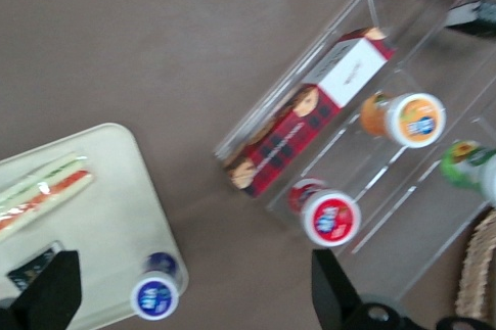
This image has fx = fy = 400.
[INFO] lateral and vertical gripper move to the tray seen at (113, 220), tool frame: left by 14.7 centimeters; down by 13.9 centimeters
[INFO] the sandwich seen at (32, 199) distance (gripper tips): 39.5 centimeters
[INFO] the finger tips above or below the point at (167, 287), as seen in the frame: above
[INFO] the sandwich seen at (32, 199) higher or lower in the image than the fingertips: higher
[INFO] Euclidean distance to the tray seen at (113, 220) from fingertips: 42.8 centimeters
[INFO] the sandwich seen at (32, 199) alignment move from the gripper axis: left by 22.6 centimeters; down by 8.7 centimeters
